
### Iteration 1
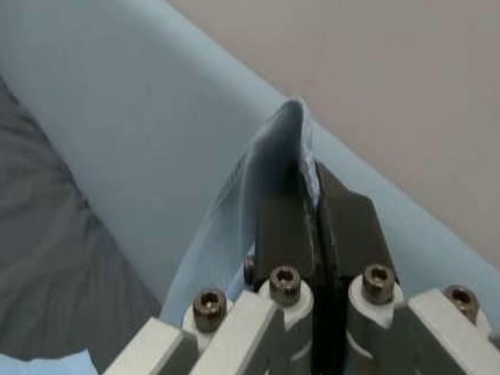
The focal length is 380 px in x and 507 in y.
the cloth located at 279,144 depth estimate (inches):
5
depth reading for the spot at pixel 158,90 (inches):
30
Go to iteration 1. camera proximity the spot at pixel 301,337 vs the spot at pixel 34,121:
spot at pixel 301,337

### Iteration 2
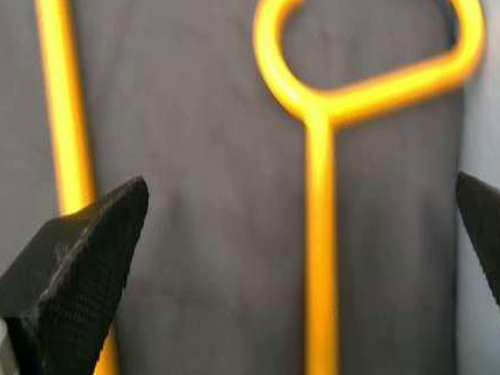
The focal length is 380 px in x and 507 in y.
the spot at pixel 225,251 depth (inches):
6
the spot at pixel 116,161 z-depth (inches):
7
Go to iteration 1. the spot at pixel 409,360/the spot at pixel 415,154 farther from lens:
spot at pixel 415,154

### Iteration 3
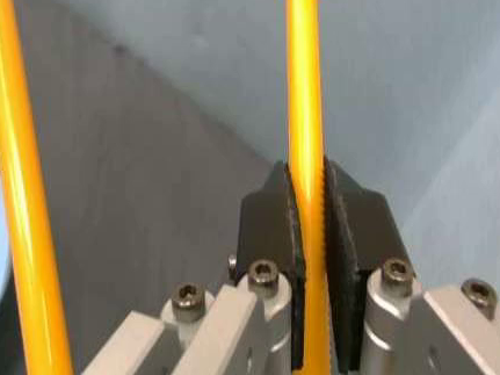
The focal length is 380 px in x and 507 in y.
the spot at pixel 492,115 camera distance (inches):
14

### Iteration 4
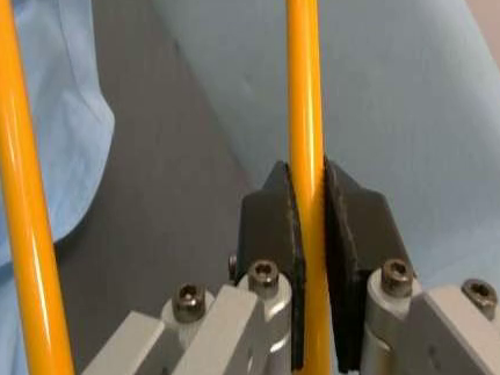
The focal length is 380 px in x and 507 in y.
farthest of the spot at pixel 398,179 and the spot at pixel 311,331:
spot at pixel 398,179
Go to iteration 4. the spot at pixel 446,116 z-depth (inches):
19
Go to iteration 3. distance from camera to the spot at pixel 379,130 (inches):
18

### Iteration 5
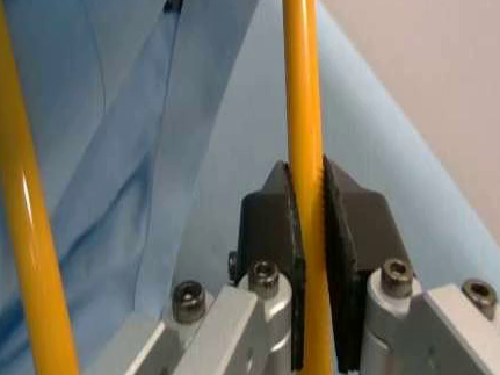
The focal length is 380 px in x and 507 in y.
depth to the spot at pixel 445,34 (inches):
21
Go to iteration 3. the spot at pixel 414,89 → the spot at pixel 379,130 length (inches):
2
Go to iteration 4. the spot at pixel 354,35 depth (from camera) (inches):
21
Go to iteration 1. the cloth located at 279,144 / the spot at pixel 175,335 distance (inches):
3
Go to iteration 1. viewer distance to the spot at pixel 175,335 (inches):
3
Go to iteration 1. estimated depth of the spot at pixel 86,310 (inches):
24
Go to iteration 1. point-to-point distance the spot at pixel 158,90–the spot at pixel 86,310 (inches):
13
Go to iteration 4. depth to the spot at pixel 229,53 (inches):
24
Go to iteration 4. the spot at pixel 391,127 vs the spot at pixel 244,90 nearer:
spot at pixel 391,127
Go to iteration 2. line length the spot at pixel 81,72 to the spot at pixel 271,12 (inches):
4
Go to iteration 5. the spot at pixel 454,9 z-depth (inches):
21
